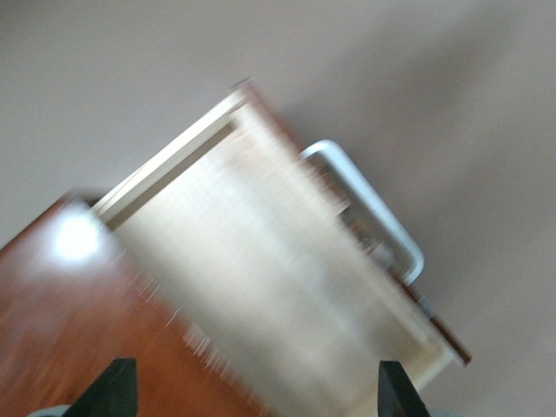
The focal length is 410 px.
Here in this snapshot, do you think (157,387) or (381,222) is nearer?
(157,387)

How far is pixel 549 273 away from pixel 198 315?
0.477m

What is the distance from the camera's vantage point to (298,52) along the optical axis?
52.6cm

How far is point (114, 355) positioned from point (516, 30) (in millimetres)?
610

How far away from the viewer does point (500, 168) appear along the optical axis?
547 millimetres

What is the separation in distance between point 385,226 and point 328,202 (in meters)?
0.204

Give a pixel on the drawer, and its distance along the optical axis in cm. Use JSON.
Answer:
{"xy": [282, 275], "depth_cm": 41.5}

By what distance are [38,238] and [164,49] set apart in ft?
0.994

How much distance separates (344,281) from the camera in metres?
0.419

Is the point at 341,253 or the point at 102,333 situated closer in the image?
the point at 102,333

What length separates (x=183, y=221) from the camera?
40.6cm

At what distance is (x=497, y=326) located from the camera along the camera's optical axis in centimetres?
55.4

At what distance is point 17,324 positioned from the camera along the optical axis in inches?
12.27

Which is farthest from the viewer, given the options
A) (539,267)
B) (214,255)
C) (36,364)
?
(539,267)

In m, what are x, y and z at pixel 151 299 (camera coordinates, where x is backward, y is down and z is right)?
(-0.319, 0.071, -0.098)

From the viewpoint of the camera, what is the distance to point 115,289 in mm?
316

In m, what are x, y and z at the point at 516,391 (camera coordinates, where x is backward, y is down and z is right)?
(-0.559, 0.255, 0.332)

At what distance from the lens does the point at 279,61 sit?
52.5 cm
